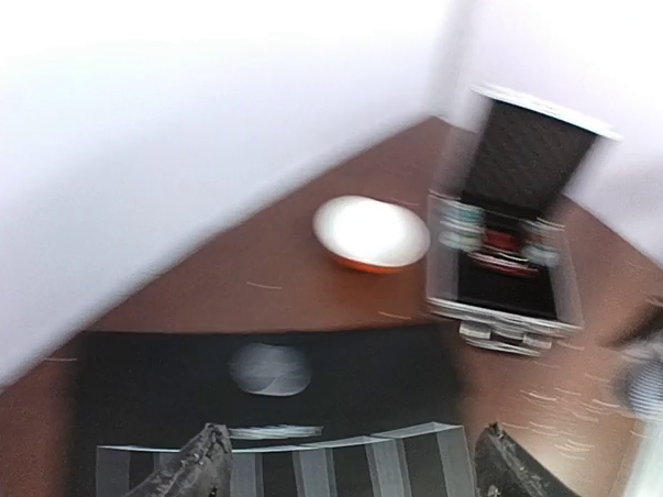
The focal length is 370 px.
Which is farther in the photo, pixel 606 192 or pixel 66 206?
pixel 606 192

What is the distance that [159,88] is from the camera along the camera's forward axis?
1.256 ft

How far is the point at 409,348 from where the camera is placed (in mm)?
412

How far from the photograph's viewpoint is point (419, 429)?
14.11 inches

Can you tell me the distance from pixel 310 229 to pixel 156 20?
355mm

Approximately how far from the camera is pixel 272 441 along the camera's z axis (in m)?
0.348

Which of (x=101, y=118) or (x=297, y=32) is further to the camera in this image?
(x=297, y=32)

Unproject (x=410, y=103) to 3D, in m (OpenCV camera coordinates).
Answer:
(0.186, -0.347, 0.828)

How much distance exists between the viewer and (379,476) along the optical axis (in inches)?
12.91

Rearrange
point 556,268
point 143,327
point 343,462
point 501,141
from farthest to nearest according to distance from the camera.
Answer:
point 556,268
point 501,141
point 143,327
point 343,462

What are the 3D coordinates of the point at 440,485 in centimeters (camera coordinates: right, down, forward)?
(11.2, 24.8, 32.1)

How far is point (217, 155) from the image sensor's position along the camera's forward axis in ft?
1.695

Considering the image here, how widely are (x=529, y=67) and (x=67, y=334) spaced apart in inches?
36.70

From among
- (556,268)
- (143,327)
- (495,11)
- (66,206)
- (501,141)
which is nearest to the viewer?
(66,206)

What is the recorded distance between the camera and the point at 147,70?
1.171 ft

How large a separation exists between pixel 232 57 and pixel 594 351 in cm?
66.6

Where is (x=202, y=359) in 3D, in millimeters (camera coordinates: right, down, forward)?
(-150, 126, 398)

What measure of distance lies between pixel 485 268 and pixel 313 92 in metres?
0.394

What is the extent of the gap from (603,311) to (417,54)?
0.633m

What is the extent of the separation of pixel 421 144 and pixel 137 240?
55.9 cm

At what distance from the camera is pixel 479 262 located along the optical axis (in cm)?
50.7

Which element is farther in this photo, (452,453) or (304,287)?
(304,287)

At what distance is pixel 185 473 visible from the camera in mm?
68
